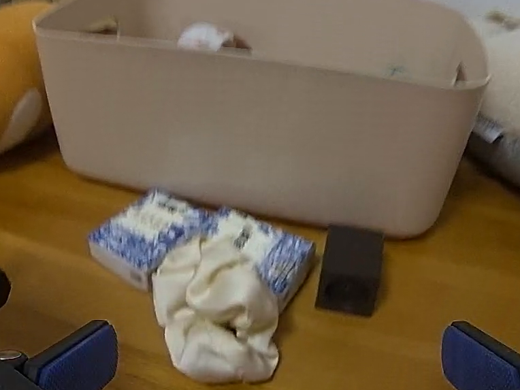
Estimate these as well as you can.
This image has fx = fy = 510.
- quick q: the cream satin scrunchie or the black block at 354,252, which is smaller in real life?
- The black block
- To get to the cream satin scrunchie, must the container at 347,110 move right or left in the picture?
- Left
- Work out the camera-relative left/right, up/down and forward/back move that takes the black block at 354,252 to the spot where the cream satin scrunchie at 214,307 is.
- 6.9 cm to the left; 2.1 cm down; 4.4 cm back
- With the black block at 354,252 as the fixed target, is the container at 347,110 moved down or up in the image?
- Down
